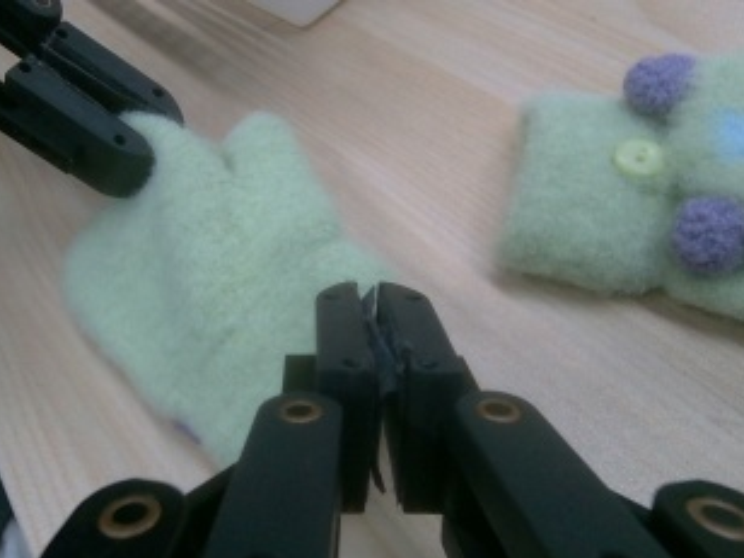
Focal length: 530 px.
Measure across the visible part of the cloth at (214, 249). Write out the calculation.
Real size ~ 7.8 cm
Endpoints: (119, 363), (299, 149)
Apparent size = sqrt((299 - 119)**2 + (363 - 149)**2) = 280 px
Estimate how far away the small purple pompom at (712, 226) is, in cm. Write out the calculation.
Real size ~ 1.7 cm
Endpoints: (712, 196), (712, 274)
Apparent size = 274 - 196 = 78 px
Depth = focal length * real size / apparent size = 530 * 1.7 / 78 = 11.6 cm
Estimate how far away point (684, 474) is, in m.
0.11
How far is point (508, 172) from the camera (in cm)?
15.5
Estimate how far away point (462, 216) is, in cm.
15.2
